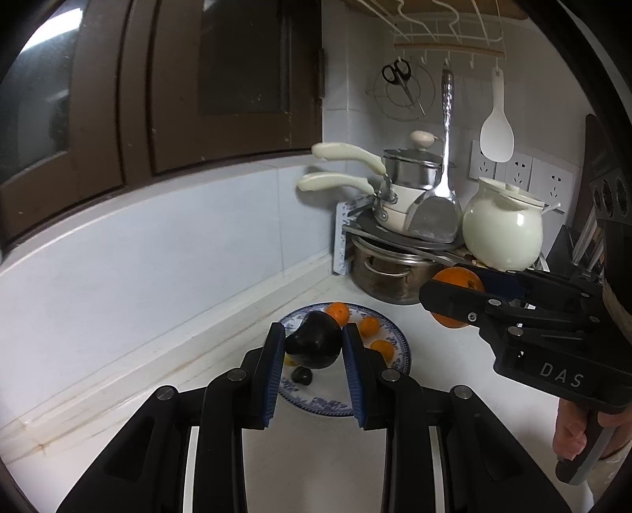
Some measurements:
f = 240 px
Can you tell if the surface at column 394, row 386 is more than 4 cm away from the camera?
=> Yes.
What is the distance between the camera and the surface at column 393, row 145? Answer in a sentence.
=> From the viewpoint of this photo, the surface at column 393, row 145 is 47.2 cm away.
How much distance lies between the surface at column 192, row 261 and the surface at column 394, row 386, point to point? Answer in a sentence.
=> The estimated distance from the surface at column 394, row 386 to the surface at column 192, row 261 is 29.4 cm.
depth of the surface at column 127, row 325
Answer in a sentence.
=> Looking through the camera, the surface at column 127, row 325 is about 23.8 cm away.
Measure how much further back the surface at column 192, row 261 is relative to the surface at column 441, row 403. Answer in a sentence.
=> Behind the surface at column 441, row 403, at a greater camera distance, sits the surface at column 192, row 261, by 23.2 cm.
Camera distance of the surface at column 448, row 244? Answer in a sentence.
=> The distance from the camera to the surface at column 448, row 244 is 36.2 cm.
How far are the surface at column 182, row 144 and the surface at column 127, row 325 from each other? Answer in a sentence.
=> As the crow flies, the surface at column 182, row 144 to the surface at column 127, row 325 is 25.5 cm.
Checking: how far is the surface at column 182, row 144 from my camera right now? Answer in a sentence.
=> Measured from the camera, the surface at column 182, row 144 is 27.2 cm away.
